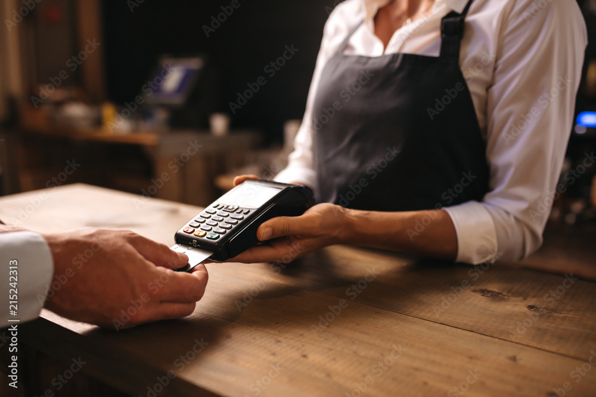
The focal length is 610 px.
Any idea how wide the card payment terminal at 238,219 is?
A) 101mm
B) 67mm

B

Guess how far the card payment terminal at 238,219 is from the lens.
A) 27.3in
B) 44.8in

A

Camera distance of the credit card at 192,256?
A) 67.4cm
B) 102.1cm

A

